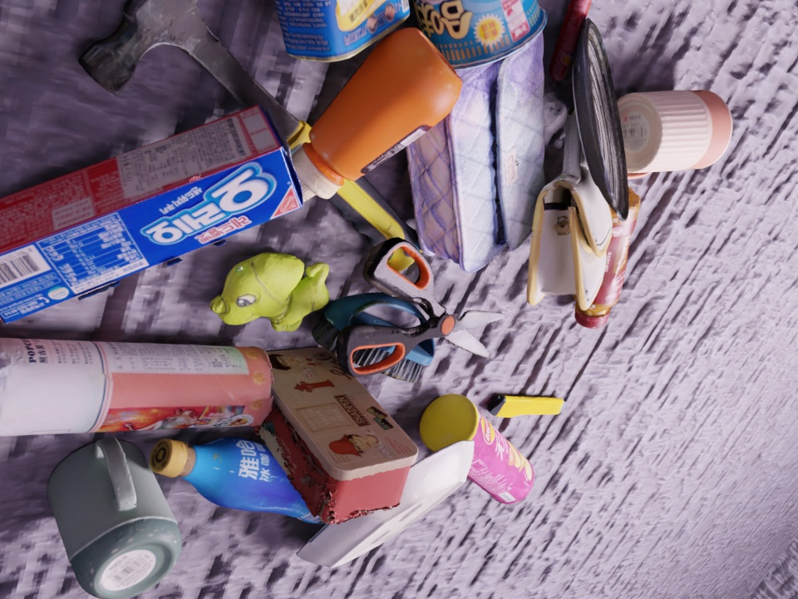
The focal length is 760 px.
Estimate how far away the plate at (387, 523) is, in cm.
81.9
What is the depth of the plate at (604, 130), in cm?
68.2
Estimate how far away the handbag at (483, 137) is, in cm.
64.9
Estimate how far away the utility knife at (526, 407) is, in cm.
99.5
